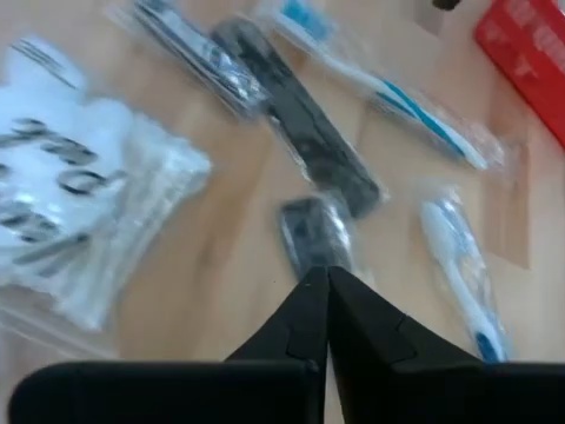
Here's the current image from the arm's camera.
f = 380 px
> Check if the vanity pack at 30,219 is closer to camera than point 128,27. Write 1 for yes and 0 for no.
1
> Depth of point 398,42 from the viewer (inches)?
10.1in.
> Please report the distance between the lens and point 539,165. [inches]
10.6in.
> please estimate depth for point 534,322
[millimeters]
216mm.
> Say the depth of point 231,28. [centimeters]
20.8cm.
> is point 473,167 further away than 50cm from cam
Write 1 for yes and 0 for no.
0
